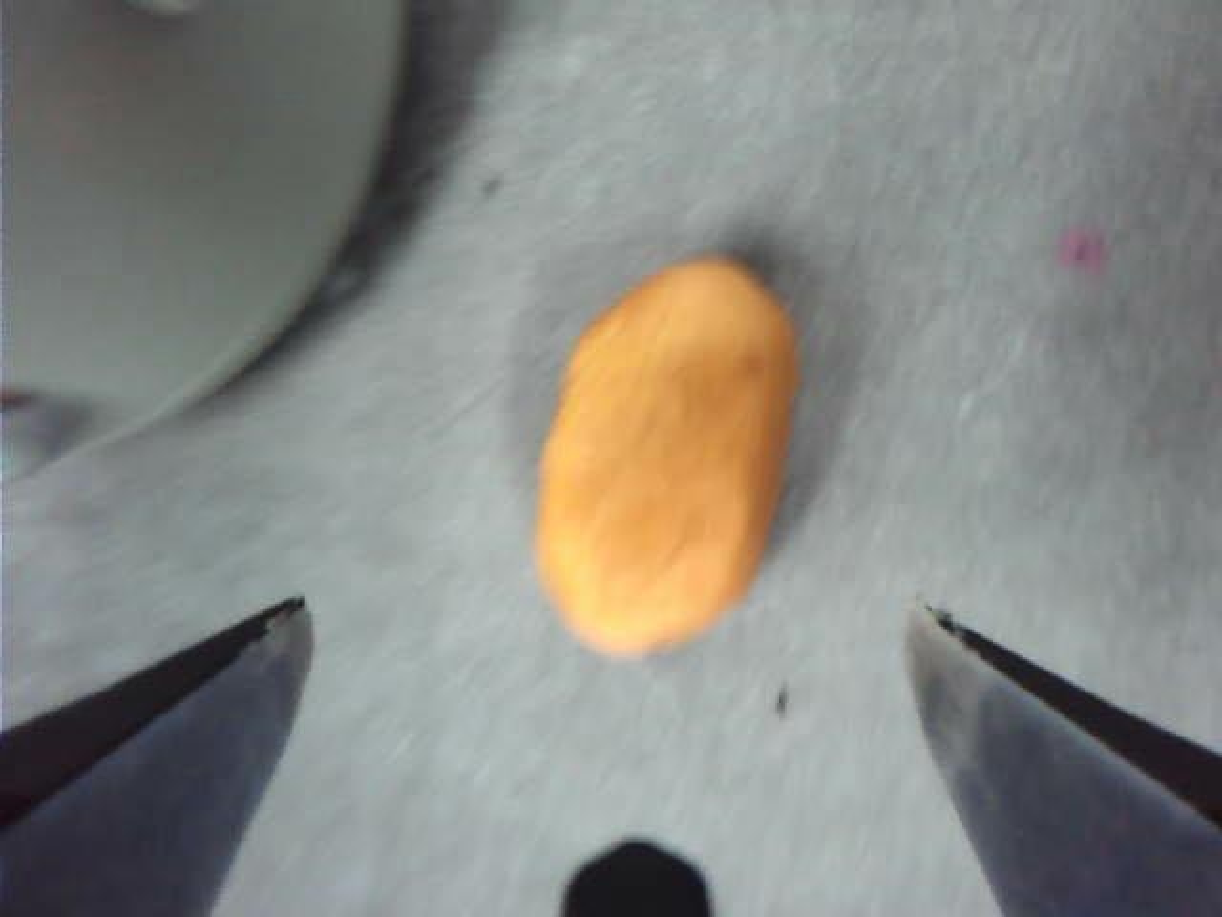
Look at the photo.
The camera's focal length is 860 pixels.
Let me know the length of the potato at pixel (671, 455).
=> 93 mm
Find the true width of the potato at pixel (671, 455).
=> 57 mm
